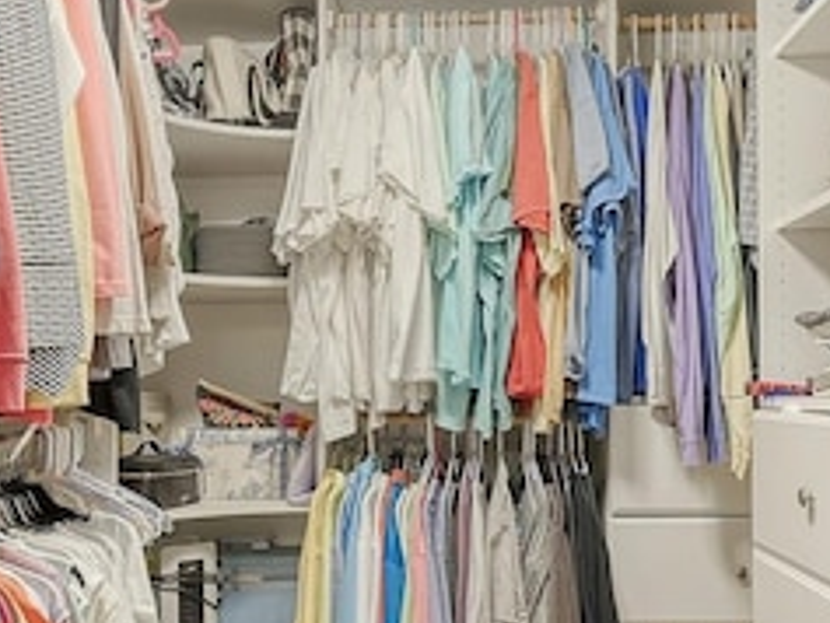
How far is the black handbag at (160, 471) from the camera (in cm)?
238.9
